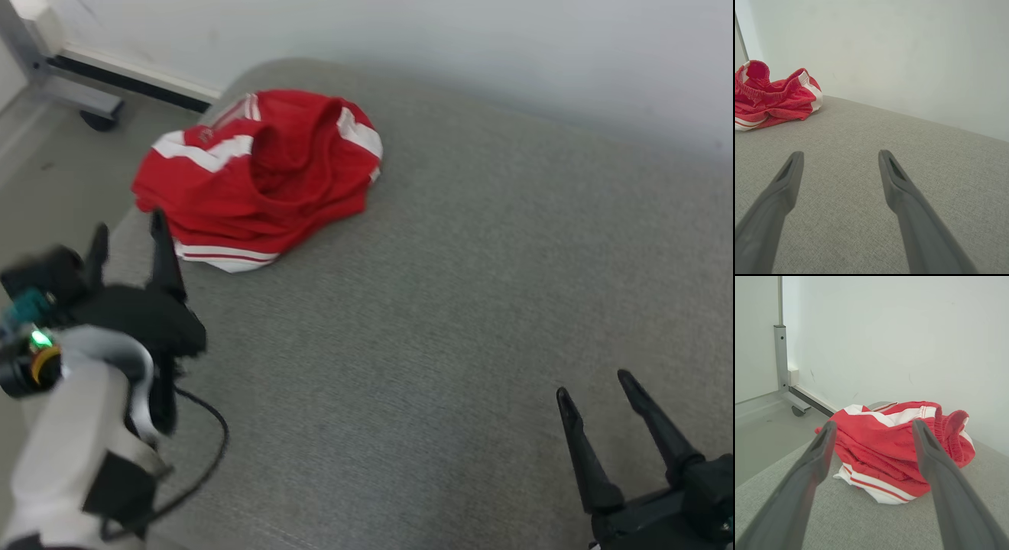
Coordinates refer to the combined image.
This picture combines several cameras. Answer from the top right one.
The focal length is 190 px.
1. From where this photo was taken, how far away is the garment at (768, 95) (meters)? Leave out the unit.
0.34
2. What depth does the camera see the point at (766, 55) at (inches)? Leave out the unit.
38
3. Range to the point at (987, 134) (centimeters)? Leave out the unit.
51
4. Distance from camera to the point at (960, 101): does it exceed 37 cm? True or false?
true
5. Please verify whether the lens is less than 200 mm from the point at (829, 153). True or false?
false
